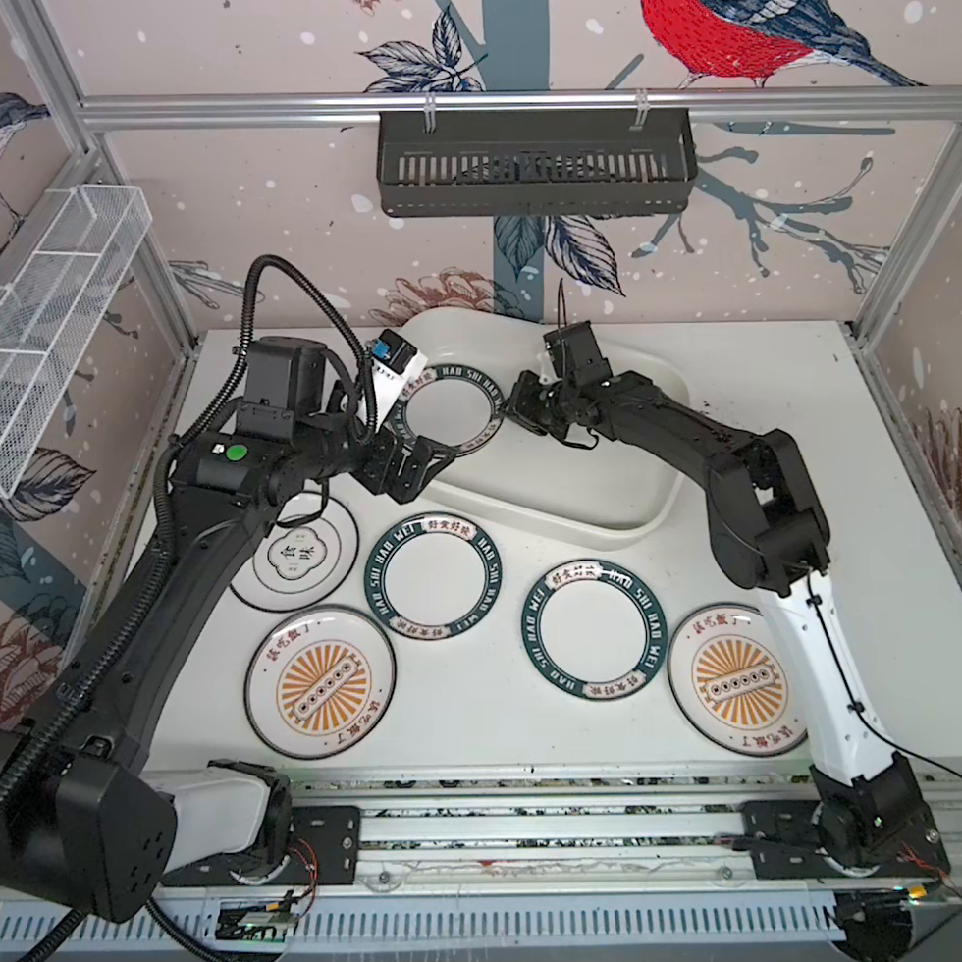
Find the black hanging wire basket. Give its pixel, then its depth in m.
(470, 162), 1.080 m
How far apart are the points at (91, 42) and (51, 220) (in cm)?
23.7
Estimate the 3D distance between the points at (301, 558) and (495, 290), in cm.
54.5
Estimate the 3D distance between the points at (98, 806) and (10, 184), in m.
0.761
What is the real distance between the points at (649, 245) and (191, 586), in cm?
90.1
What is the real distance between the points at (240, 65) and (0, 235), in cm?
35.9
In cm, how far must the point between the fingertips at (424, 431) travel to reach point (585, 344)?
24.3
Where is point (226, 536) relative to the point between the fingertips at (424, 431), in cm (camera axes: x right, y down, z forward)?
-11.4, 5.9, -27.3
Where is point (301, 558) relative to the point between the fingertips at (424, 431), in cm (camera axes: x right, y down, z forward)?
-18.3, 18.1, 19.1
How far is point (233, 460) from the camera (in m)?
0.538
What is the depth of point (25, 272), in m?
0.810
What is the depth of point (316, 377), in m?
0.609
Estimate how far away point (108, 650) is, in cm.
43.4
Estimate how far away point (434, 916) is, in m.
0.717
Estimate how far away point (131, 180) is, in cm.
104.5
